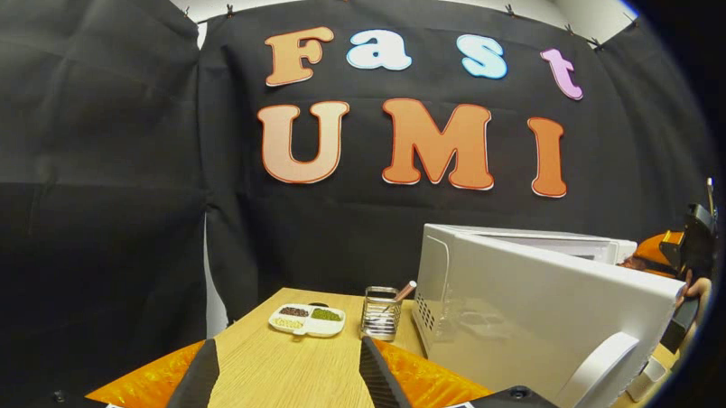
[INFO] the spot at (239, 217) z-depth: 38 inches
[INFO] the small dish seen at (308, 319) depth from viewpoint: 22 inches
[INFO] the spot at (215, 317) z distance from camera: 36 inches
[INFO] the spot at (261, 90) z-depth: 36 inches
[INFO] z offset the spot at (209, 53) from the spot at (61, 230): 23 inches
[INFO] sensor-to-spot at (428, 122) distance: 35 inches
